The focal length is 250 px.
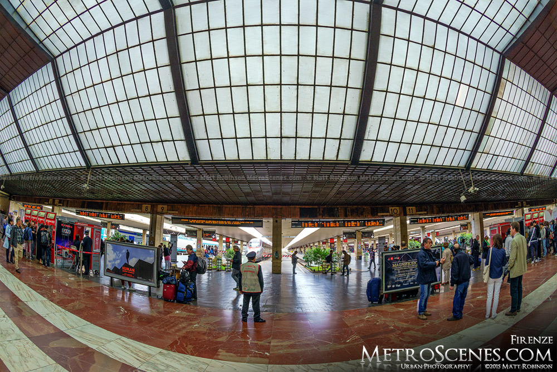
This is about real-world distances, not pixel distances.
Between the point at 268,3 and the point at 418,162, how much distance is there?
32.2ft

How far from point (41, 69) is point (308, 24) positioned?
13.7 meters

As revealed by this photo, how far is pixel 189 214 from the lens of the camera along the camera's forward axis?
21.0 metres

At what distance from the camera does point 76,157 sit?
14211 mm

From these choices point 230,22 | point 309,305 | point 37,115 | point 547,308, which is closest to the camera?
point 547,308

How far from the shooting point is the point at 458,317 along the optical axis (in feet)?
17.5

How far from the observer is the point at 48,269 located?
10922mm

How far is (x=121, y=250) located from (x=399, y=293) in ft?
34.2

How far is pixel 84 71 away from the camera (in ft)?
38.3

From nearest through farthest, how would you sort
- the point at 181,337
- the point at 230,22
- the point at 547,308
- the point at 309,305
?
the point at 547,308 < the point at 181,337 < the point at 309,305 < the point at 230,22

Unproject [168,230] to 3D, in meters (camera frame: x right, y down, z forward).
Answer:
(-23.19, 9.45, 52.50)

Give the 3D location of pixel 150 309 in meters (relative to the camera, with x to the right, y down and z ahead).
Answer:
(-3.59, 3.46, 6.99)

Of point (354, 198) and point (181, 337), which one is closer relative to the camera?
point (181, 337)

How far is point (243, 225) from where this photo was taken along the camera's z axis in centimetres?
2086

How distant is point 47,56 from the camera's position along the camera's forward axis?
11.9 m

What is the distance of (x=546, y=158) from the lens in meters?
15.2

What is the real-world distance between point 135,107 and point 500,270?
1419 cm

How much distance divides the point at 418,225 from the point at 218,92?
35023 millimetres

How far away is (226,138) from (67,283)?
821 centimetres

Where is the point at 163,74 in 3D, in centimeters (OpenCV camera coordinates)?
(-496, -479, 1074)

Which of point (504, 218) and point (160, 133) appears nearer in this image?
point (160, 133)

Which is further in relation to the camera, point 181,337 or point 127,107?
point 127,107

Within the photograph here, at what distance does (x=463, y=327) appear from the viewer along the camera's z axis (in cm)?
480
